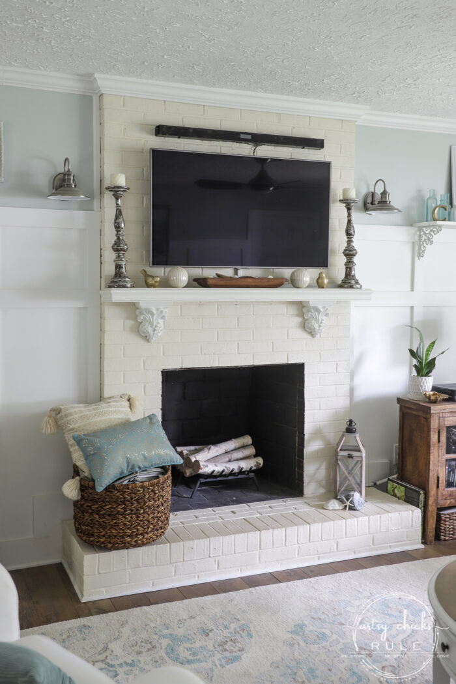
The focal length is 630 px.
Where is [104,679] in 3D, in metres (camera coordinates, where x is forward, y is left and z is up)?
(1.48, 0.29, -0.79)

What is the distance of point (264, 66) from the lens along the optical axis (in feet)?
9.75

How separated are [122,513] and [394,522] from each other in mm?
1524

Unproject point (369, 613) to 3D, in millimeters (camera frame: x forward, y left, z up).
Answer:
(2719, -611, -1174)

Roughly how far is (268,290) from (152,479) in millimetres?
1164

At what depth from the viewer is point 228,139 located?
11.0 feet

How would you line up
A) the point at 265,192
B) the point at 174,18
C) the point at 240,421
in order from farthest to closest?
the point at 240,421 > the point at 265,192 > the point at 174,18

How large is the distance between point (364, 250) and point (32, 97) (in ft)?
6.86

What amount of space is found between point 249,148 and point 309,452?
1.77m

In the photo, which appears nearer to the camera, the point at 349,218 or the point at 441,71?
the point at 441,71

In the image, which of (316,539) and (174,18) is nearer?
(174,18)

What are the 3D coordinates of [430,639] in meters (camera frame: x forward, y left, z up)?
(2.53, -0.81, -1.19)

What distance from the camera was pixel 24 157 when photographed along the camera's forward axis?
312 centimetres

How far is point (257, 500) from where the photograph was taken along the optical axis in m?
3.62

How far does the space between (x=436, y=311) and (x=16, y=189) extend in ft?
8.91

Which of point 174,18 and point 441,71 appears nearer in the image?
point 174,18

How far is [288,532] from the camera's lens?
126 inches

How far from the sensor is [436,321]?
4.19 meters

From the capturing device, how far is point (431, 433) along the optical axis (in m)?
3.56

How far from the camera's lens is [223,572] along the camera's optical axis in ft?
10.1

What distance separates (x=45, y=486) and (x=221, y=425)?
1204mm

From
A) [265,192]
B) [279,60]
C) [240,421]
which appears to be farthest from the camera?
[240,421]

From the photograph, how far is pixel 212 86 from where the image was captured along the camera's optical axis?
10.7 ft
